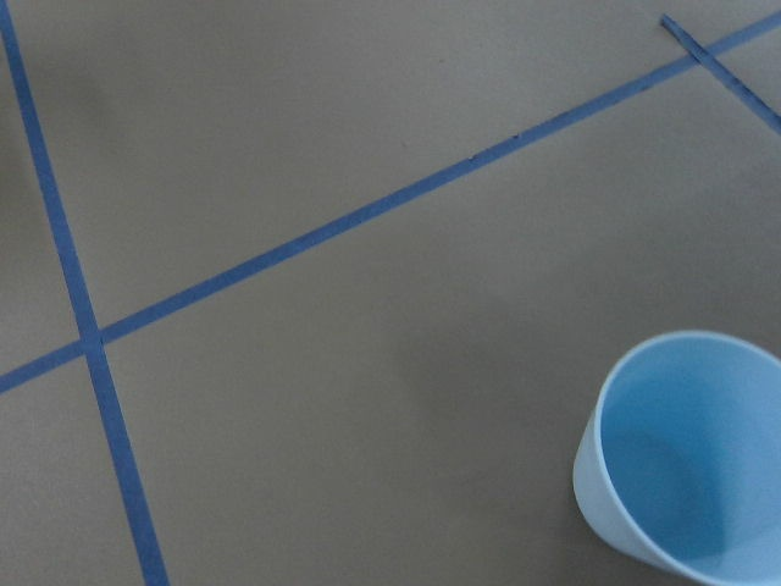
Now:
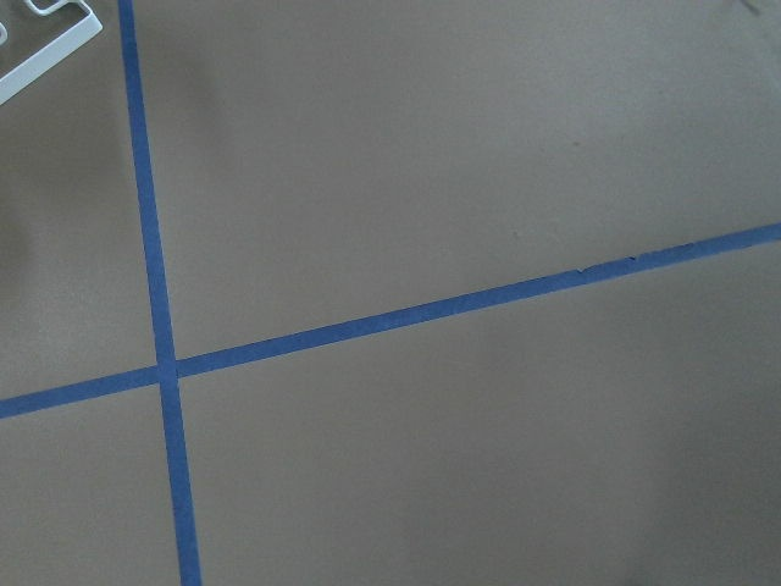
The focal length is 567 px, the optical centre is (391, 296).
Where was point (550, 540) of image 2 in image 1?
[501, 396]
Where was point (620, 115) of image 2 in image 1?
[475, 30]
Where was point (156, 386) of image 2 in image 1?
[82, 357]
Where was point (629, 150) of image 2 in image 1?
[490, 54]
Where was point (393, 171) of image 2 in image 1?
[280, 121]
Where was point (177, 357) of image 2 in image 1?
[100, 326]
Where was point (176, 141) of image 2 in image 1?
[73, 145]
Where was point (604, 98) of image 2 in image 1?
[458, 21]
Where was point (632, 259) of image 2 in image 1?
[516, 138]
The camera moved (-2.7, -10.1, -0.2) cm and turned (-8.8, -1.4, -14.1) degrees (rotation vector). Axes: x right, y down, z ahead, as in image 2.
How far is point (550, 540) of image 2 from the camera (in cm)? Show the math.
Same point in image 1: (501, 396)
Lens distortion: small
Without the rotation = (501, 396) rotated by (8.8, 1.4, 14.1) degrees = (496, 334)
Parallax in y = 334 - 540 = -206 px
Pixels from centre = 334 - 296 = 38 px
Depth = (focal length * move down - pixels from centre * move ahead) / parallax = (567 * (-10.1) - 38 * (-0.2)) / (-206) = (-5726.7 - (-7.6)) / (-206) = -5719.1 / (-206) = 27.8 cm
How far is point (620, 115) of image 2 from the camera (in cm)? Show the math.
Same point in image 1: (475, 30)
Lens distortion: small
Without the rotation = (475, 30) rotated by (8.8, 1.4, 14.1) degrees = (577, -52)
Parallax in y = -52 - 115 = -167 px
Pixels from centre = -52 - 296 = -348 px
Depth = (focal length * move down - pixels from centre * move ahead) / parallax = (567 * (-10.1) - (-348) * (-0.2)) / (-167) = (-5726.7 - 69.6) / (-167) = -5796.3 / (-167) = 34.7 cm
